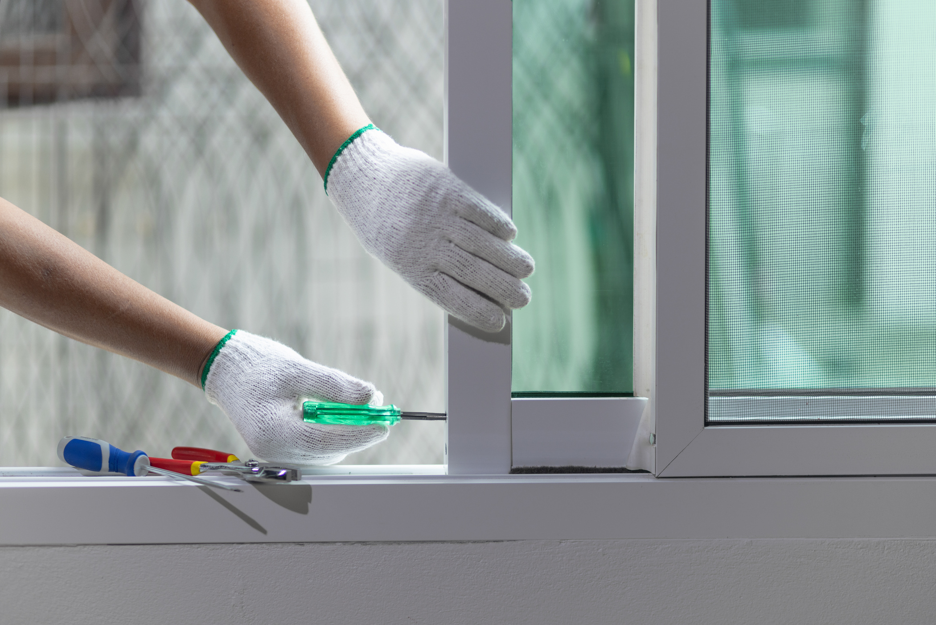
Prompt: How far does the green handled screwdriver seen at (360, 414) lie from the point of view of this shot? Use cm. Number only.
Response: 51.5

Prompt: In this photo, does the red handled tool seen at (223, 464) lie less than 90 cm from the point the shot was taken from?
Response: yes

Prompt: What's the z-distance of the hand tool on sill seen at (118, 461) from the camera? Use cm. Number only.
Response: 51.7

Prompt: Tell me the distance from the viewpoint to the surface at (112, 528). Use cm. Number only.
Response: 48.3

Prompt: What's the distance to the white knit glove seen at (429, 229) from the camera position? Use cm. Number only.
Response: 49.1

